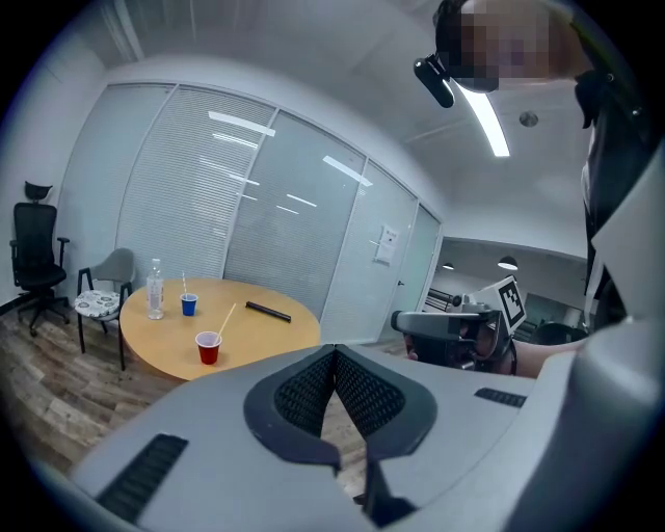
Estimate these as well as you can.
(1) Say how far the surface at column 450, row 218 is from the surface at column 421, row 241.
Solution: Close to 3.4 feet.
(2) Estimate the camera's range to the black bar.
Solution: I'd estimate 2.6 feet.
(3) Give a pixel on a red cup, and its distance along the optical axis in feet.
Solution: column 209, row 347, 1.1 feet
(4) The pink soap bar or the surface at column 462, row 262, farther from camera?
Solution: There isn't a pink soap bar in this view.
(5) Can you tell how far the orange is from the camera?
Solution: I don't see any orange in this image.
